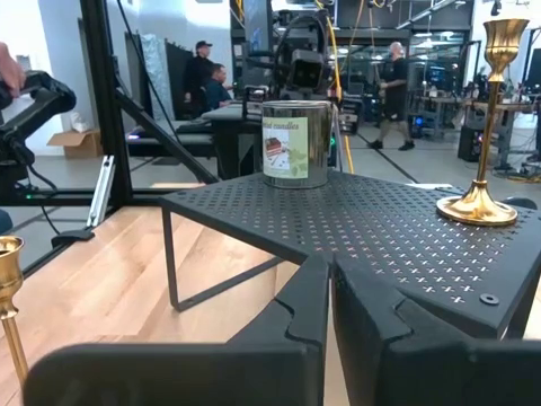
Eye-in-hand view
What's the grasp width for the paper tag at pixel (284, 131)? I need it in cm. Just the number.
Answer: 5.1
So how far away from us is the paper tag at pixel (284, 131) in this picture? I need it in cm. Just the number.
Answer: 38.9
